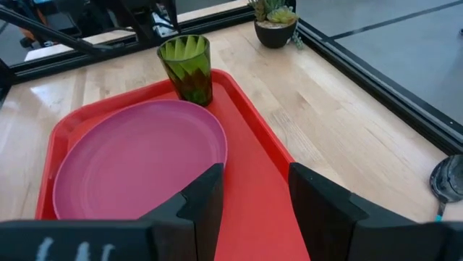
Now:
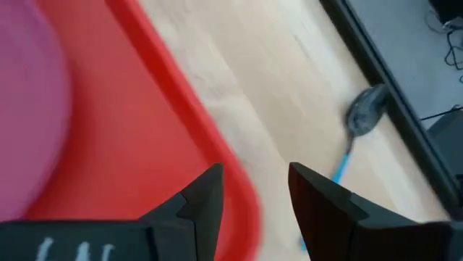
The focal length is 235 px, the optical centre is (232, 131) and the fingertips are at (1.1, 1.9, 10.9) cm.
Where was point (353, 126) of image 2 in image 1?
[439, 190]
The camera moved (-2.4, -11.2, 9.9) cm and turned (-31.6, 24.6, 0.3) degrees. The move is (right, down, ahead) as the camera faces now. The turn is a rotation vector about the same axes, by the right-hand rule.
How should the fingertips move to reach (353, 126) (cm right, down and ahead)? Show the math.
Match in image 1: (439, 190)
Lens distortion: small
Without the rotation = (439, 190) rotated by (31.6, -24.6, -0.3) degrees = (304, 56)
Shift in y = 56 − 126 = -70 px
Pixels from centre = 56 − 131 = -75 px
Depth = (focal length × move down − pixels from centre × move ahead) ÷ shift = (235 × (-11.2) − (-75) × 9.9) ÷ (-70) = (-2632 − (-742.5)) ÷ (-70) = -1889.5 ÷ (-70) = 27.0 cm
Right of the camera = (x − centre x) × depth ÷ focal length = (353 − 232) × 27.0 ÷ 235 = 13.9 cm
Down from the camera = (y − centre y) × depth ÷ focal length = (126 − 131) × 27.0 ÷ 235 = -0.6 cm
Offset = (right, down, depth) − fingertips = (13.9, -0.6, 27.0) − (1.1, 1.9, 10.9) = (12.8, -2.5, 16.1) cm
Between the fingers? no
